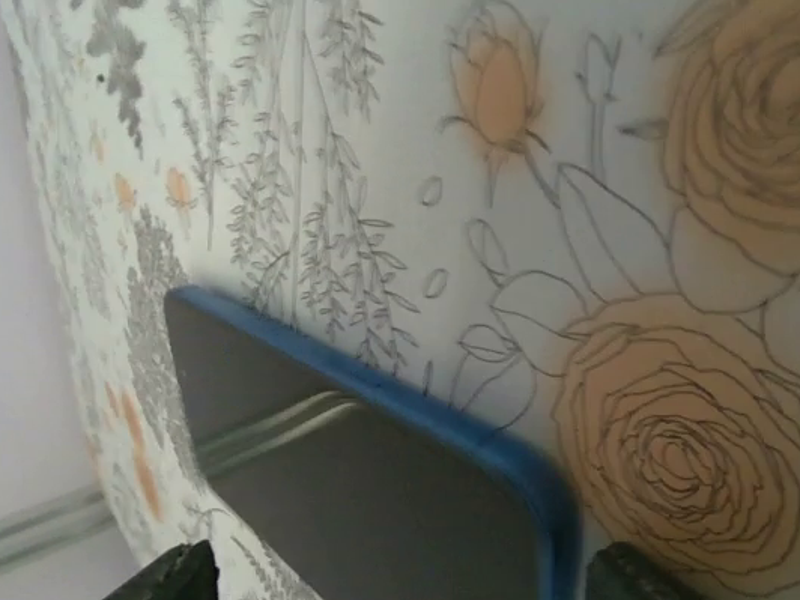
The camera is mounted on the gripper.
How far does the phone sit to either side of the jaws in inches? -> Probably 0.1 inches to the right.
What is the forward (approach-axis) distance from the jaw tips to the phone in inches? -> Estimated 1.0 inches.
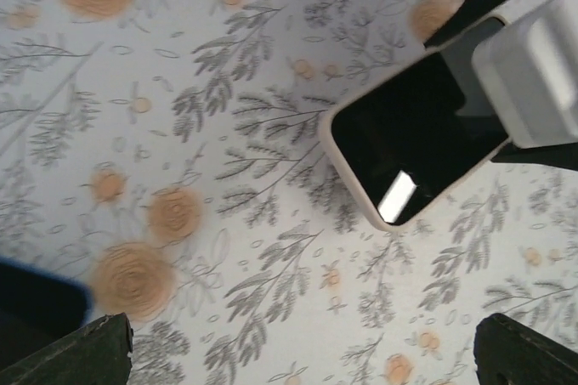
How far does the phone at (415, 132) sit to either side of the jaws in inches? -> Probably 2.5 inches to the right.
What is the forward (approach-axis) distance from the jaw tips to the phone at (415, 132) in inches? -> Estimated 5.1 inches.
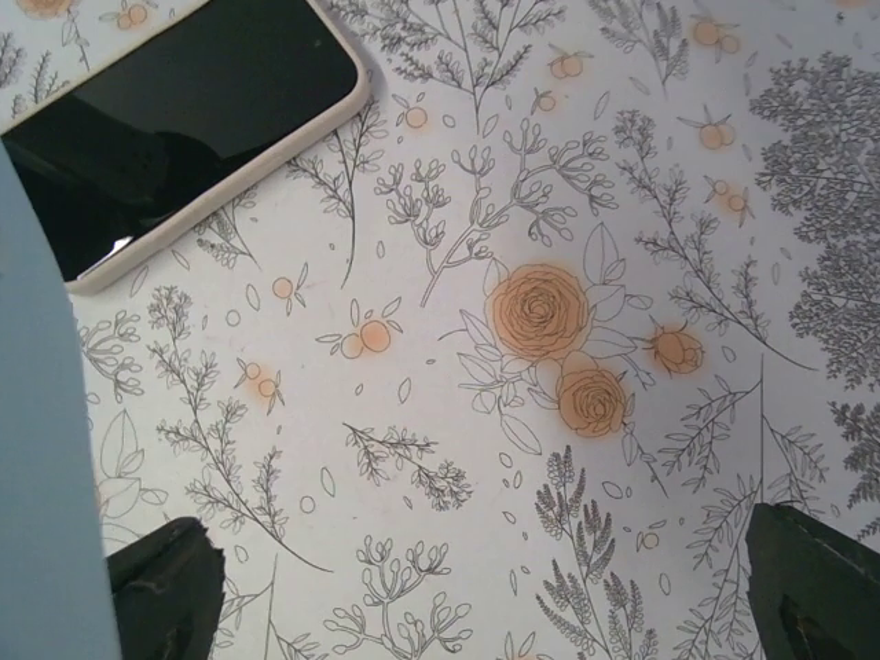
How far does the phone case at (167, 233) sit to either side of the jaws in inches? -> Probably 5.0 inches to the left.
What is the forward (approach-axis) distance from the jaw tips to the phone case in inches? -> Estimated 5.9 inches.
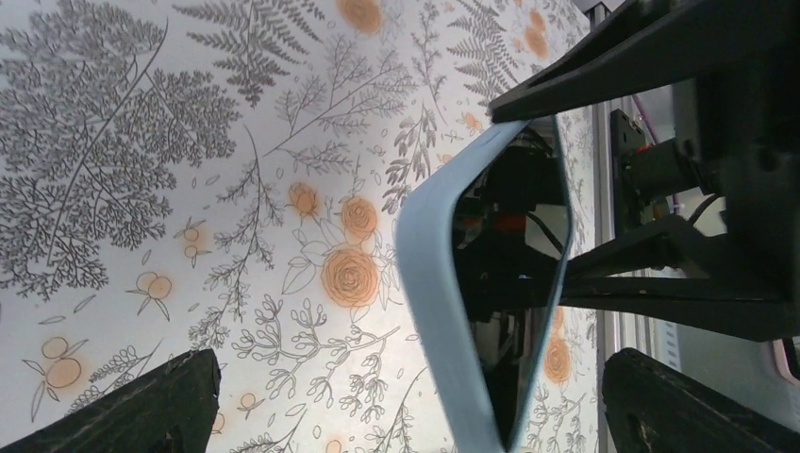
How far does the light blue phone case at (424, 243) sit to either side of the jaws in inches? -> Probably 0.1 inches to the right.
